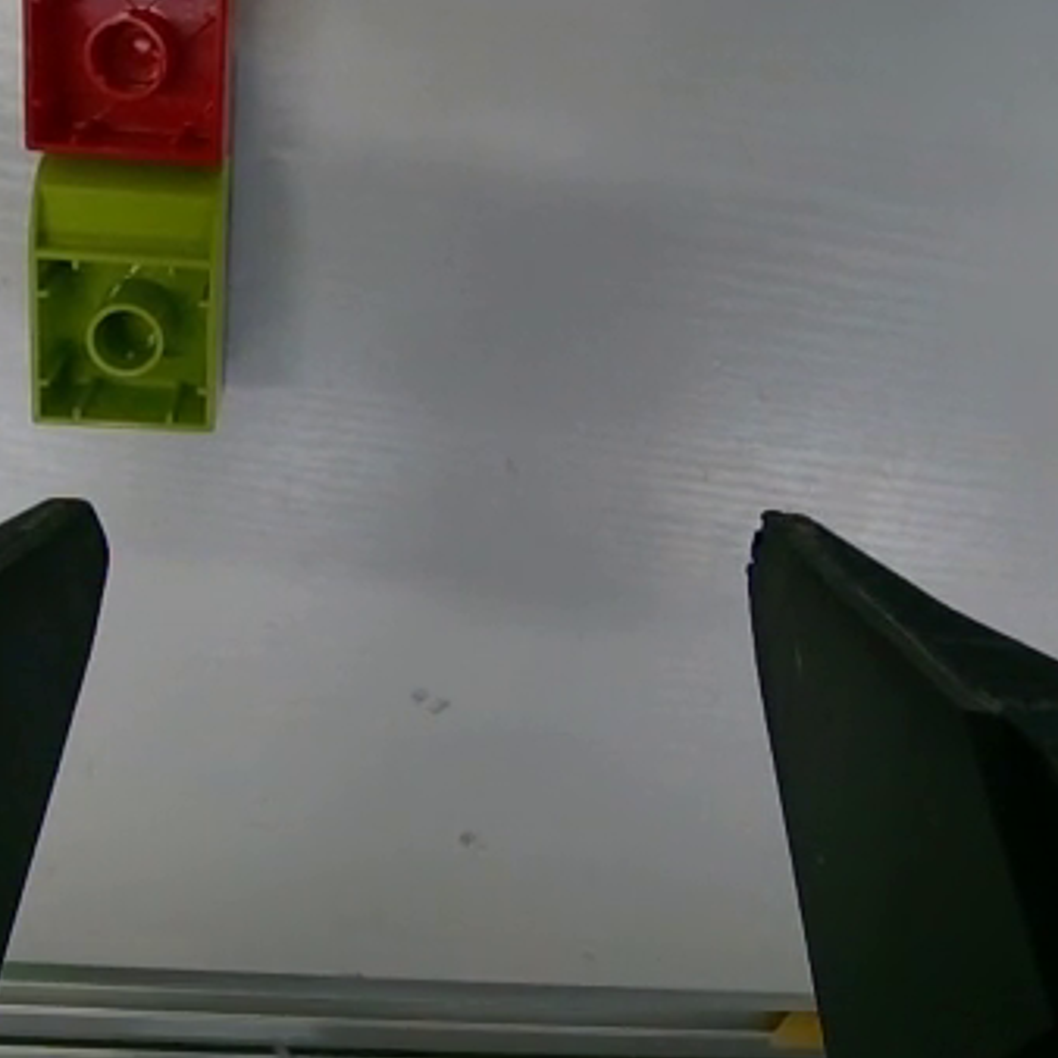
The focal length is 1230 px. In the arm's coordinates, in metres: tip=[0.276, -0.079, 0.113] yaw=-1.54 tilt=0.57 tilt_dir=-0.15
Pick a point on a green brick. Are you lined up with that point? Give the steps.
Green brick: pixel (123, 236)
Where the gripper would land: (374, 316)
Gap right in the picture ≈ -0.043 m
Gap up in the picture ≈ 0.023 m
Picture right, in the arm's axes = (cos(yaw), sin(yaw)) = (cos(-1.54), sin(-1.54)) = (0.031, -1.000)
Picture up, in the arm's axes = (-sin(yaw), cos(yaw)) = (1.000, 0.031)
Move = gap right * picture right + gap up * picture up = -0.043 * (0.031, -1.000) + 0.023 * (1.000, 0.031) = (0.022, 0.044) m
Target = tip + move = (0.276, -0.079) + (0.022, 0.044) = (0.298, -0.035) m
Distance to move = sqrt(0.022^2 + 0.044^2) = 0.049 m
Lined up (within 0.02 m)? 0.049 >= 0.02, so no
